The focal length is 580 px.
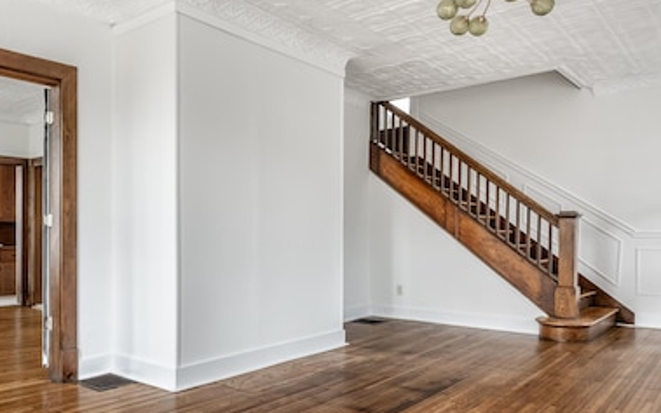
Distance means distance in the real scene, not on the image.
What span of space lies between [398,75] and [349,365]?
137 inches

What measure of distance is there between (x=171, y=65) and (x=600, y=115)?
5.53 metres

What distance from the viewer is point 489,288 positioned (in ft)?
22.6

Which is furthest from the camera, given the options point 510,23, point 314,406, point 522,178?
point 522,178

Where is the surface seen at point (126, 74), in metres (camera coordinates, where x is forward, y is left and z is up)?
(4.39, 1.58, 1.01)

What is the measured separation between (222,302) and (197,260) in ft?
1.35

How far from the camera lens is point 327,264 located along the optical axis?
5.51 meters

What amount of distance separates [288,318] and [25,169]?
5.92 metres

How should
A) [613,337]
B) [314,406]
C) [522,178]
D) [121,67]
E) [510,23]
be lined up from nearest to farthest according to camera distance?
[314,406]
[121,67]
[510,23]
[613,337]
[522,178]

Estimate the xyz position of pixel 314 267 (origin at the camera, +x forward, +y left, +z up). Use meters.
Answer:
(5.33, 0.16, -0.57)

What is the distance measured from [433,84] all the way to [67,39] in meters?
4.32

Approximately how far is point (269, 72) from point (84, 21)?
150 cm

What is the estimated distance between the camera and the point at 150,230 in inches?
162

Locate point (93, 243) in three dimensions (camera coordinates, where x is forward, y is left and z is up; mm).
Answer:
(4229, 1814, -279)

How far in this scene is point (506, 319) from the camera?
22.1 feet

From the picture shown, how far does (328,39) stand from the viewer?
17.7ft

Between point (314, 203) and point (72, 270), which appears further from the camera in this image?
point (314, 203)

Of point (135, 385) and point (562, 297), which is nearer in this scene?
point (135, 385)

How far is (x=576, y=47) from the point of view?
19.7 ft

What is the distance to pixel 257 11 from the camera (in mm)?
4620

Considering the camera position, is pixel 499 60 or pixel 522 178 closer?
pixel 499 60

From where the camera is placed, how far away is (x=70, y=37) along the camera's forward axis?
4190mm

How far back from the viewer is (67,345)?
13.0 feet
